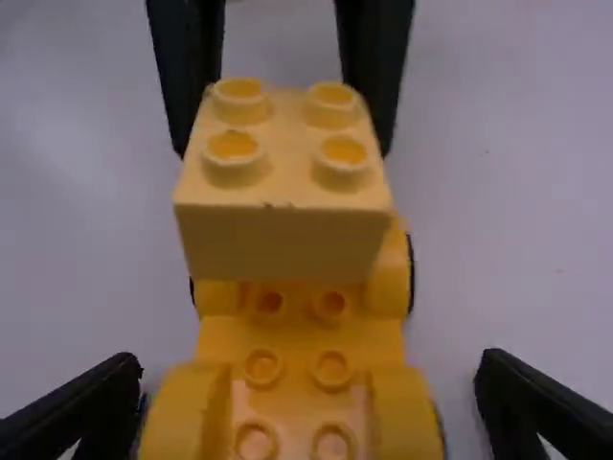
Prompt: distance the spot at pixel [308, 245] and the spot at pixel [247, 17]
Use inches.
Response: 11

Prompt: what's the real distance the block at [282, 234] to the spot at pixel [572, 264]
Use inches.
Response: 5

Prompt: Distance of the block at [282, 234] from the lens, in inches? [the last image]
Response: 2

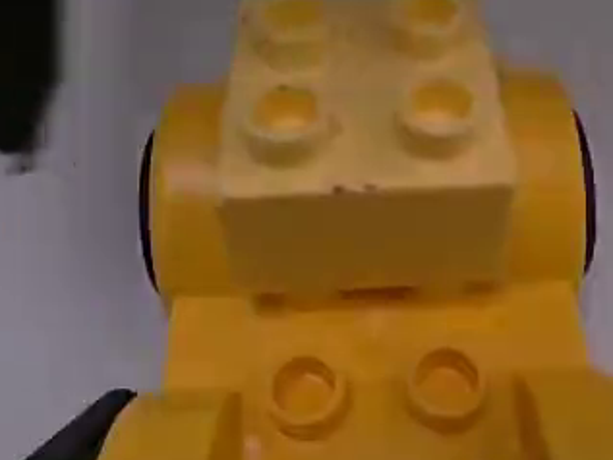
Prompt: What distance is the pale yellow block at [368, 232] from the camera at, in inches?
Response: 3

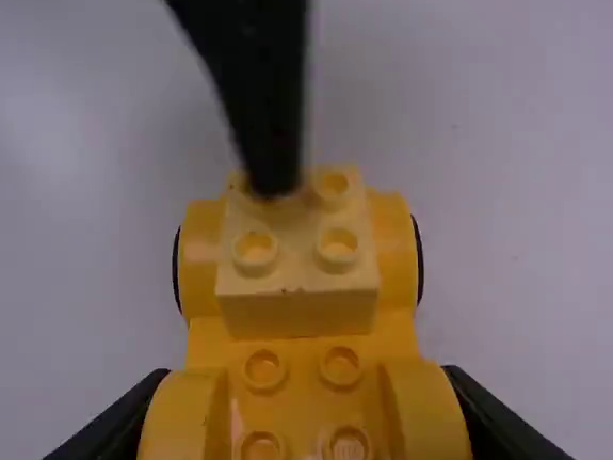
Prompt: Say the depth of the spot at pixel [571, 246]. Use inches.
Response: 5

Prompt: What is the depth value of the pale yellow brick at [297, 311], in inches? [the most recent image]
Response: 3

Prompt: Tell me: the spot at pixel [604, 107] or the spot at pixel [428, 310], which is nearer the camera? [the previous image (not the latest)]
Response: spot at pixel [428, 310]

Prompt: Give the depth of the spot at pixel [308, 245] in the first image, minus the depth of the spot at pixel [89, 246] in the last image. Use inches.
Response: -3

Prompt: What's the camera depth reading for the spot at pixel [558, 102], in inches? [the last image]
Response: 7

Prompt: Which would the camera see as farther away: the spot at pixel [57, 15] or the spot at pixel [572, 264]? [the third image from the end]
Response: spot at pixel [57, 15]

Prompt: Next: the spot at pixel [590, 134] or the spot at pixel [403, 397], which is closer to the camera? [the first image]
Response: spot at pixel [403, 397]

